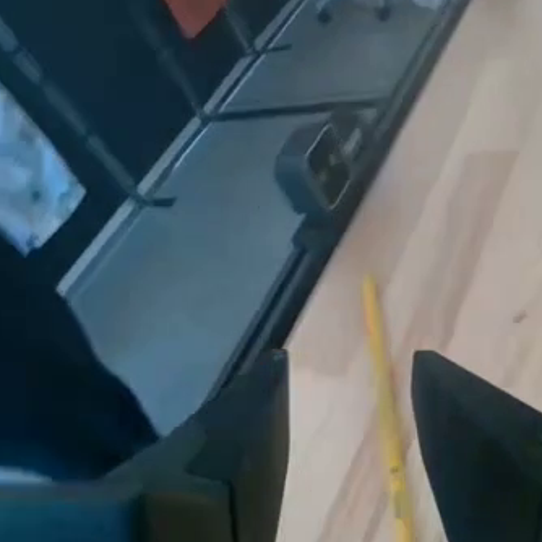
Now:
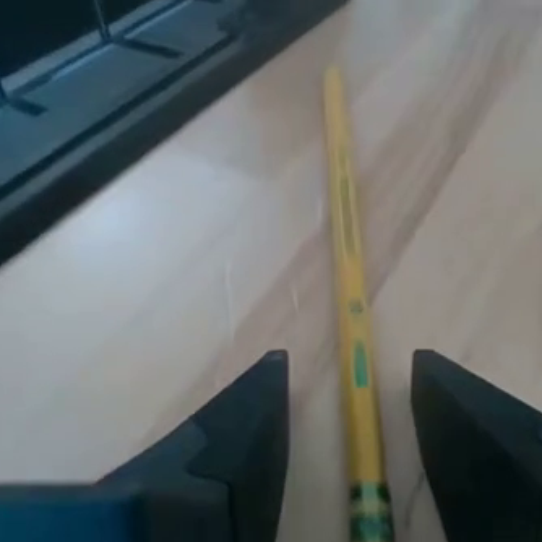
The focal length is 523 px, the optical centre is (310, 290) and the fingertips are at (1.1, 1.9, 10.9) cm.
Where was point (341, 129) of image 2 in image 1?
[378, 327]
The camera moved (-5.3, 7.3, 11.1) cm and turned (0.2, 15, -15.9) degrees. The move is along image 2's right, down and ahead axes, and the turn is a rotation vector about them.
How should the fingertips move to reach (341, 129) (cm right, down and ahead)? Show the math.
Match in image 1: (378, 327)
Lens distortion: small
Corrected for the turn = (378, 327) rotated by (-0.2, -15, 15.9) degrees = (229, 327)
Shift in y = 327 - 129 = 198 px
Pixels from centre = 327 - 290 = 37 px
Depth = (focal length · move down - pixels from centre · move ahead) / shift = (523 · 7.3 - 37 · 11.1) / 198 = (3817.9 - 410.7) / 198 = 3407.2 / 198 = 17.2 cm
Right of the camera = (x - centre x) · depth / focal length = (341 - 310) · 17.2 / 523 = 1.0 cm
Down from the camera = (y - centre y) · depth / focal length = (129 - 290) · 17.2 / 523 = -5.3 cm
Offset = (right, down, depth) - fingertips = (1.0, -5.3, 17.2) - (1.1, 1.9, 10.9) = (-0.1, -7.2, 6.3) cm
Between the fingers? no
